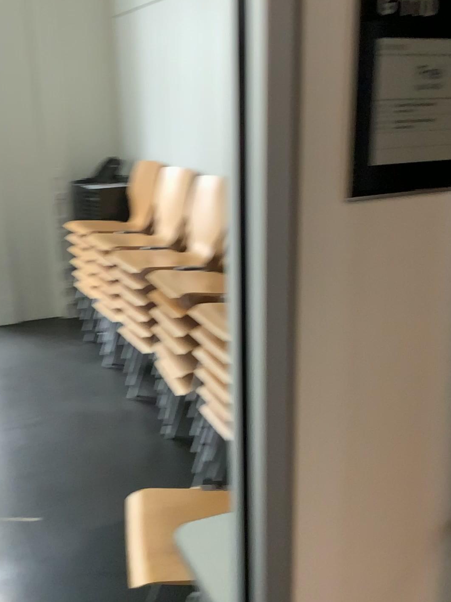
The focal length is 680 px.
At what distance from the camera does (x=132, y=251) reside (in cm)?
227

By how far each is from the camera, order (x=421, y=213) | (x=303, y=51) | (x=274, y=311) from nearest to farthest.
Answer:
(x=303, y=51) < (x=274, y=311) < (x=421, y=213)

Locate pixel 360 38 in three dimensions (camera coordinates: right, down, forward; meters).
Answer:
(0.13, -0.26, 0.67)

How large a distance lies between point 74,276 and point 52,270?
0.08 meters

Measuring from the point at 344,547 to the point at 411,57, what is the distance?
0.58m

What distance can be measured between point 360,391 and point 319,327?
0.34 feet

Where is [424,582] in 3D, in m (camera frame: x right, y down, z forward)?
(0.27, 0.38, 0.92)

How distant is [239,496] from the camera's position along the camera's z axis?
132cm

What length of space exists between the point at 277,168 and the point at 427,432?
1.28 ft

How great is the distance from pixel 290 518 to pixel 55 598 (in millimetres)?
1778

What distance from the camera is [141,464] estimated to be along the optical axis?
2.66 m

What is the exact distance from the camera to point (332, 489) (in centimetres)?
83

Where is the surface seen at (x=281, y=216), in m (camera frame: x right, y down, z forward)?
(0.06, -0.09, 0.69)

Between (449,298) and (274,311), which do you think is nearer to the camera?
(274,311)

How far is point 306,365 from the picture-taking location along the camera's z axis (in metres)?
0.77

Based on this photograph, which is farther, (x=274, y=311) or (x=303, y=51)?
(x=274, y=311)

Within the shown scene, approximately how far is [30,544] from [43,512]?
0.19 metres

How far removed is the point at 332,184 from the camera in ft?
2.33

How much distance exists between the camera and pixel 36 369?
90.6 inches

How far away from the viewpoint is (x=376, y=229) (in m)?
0.75

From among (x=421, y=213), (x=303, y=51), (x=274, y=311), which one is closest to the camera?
(x=303, y=51)

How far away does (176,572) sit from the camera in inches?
74.0
